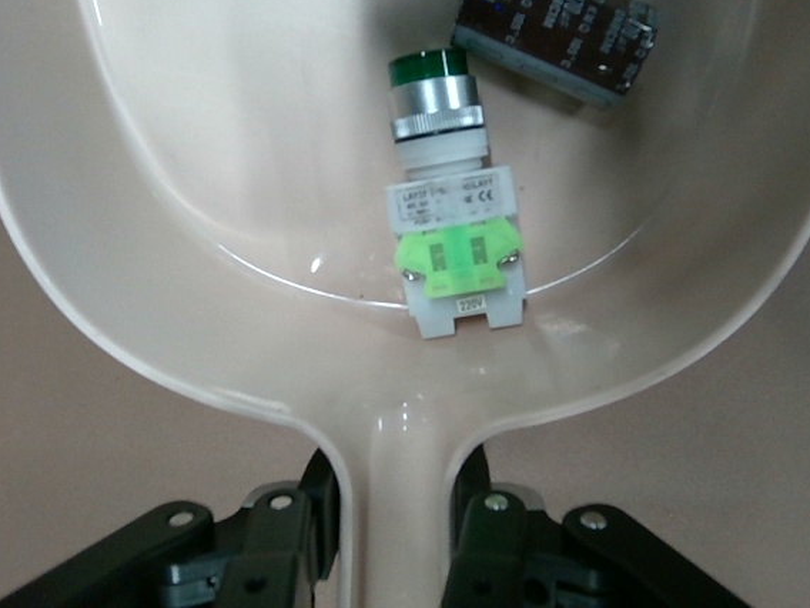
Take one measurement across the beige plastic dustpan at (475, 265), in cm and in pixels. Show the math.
Actual size: about 20.3 cm
Opposite edges: (27, 265), (792, 265)
Size in the image = 792 - 27 = 765 px
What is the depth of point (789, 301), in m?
0.189
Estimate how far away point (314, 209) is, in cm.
20.5
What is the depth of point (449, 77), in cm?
17.8
